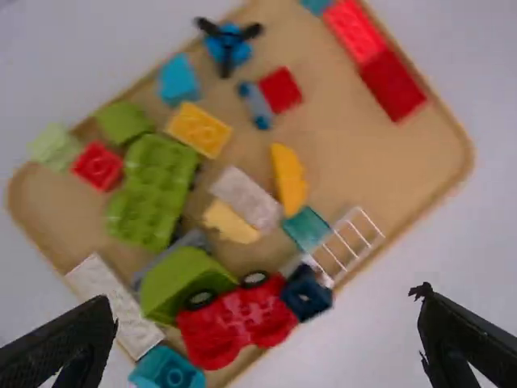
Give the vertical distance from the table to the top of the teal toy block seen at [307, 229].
2.5cm.
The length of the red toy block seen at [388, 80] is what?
6.0cm.
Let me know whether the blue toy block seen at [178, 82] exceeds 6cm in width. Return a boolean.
False
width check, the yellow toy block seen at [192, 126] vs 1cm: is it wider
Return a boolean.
True
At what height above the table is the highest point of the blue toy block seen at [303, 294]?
5.7cm.
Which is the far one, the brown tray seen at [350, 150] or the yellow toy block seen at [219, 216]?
The brown tray.
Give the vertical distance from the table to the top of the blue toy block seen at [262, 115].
2.3cm.
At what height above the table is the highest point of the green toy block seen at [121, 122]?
3.5cm.
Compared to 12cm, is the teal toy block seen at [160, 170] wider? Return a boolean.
False
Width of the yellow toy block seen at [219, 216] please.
2.4cm.
